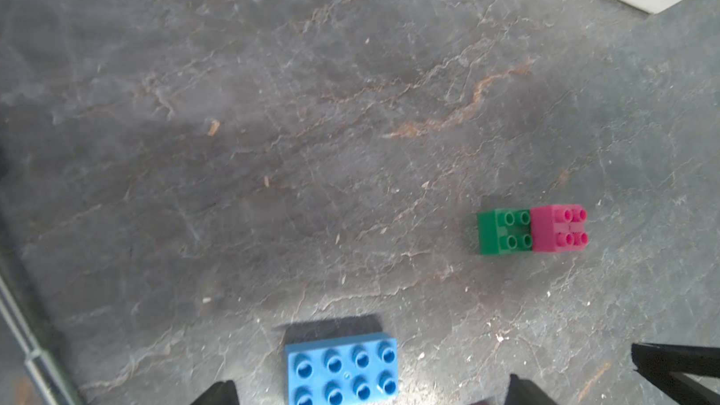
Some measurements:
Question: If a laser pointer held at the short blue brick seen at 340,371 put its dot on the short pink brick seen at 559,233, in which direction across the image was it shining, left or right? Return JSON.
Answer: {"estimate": "right"}

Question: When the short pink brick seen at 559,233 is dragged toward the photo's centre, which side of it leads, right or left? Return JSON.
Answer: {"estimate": "left"}

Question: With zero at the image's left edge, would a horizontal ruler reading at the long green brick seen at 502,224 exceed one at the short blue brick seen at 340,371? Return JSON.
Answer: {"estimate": "yes"}

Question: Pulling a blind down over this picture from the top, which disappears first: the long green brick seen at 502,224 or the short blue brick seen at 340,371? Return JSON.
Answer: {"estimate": "the long green brick"}

